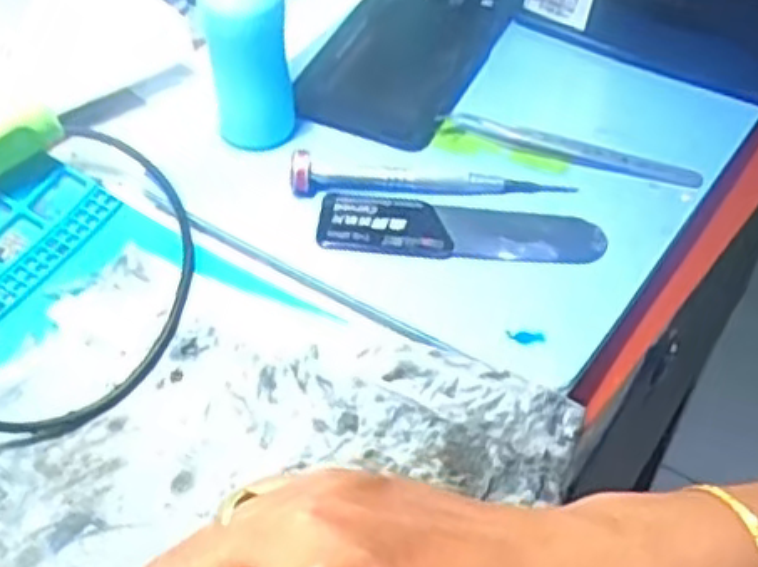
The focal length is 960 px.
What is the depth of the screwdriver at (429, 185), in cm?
41.4
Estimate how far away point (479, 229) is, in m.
0.399
